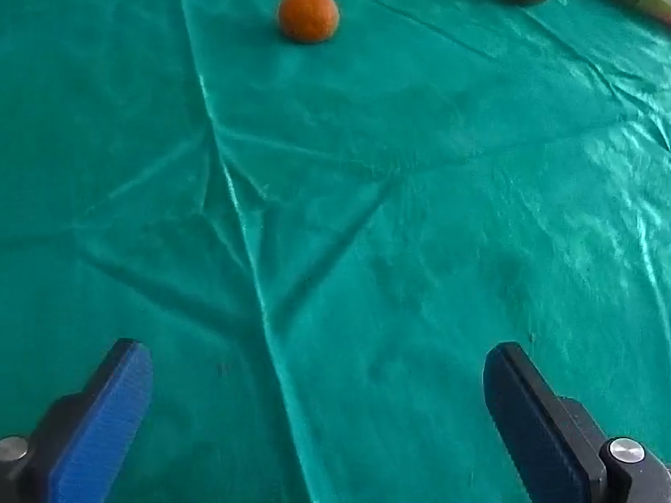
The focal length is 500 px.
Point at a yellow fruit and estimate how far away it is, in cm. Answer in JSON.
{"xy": [309, 14], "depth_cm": 24.4}
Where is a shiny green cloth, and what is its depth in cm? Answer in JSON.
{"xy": [7, 183], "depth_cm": 17.7}
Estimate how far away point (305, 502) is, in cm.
11.7
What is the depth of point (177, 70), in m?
0.230
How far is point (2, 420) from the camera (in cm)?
12.0
